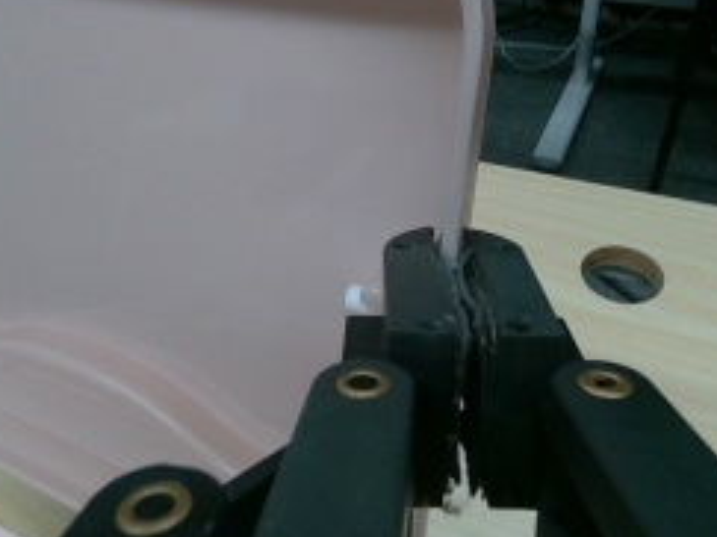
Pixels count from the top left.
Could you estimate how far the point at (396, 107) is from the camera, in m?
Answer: 0.128 m.
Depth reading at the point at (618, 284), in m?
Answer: 0.395 m.
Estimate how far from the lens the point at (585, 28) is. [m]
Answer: 1.492 m.
